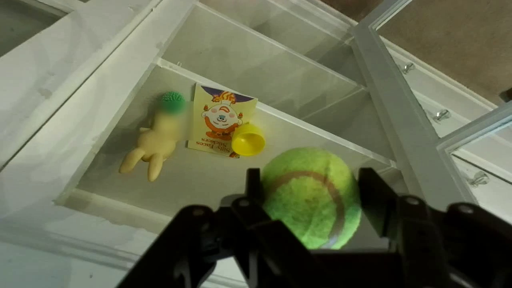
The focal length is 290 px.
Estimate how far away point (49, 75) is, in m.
0.285
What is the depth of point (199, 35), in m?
0.704
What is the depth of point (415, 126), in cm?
56.8
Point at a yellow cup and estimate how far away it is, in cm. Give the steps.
Position in the image: (248, 143)
Opposite edges: (232, 139), (265, 139)
Size in the image = 265 - 232 = 33 px
Actual size ~ 5.5 cm
Distance from the camera = focal length * actual size / size in the image = 290 * 5.5 / 33 = 48.3 cm
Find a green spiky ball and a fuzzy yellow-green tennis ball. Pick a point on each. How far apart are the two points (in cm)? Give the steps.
Green spiky ball: at (173, 100), depth ~ 46.4 cm
Fuzzy yellow-green tennis ball: at (308, 180), depth ~ 14.8 cm
Difference across the image ~ 18.3 cm
Depth difference = 46.4 - 14.8 = 31.6 cm
Distance = sqrt(difference across the image**2 + depth difference**2) = sqrt(18.3**2 + 31.6**2) = 36.5 cm
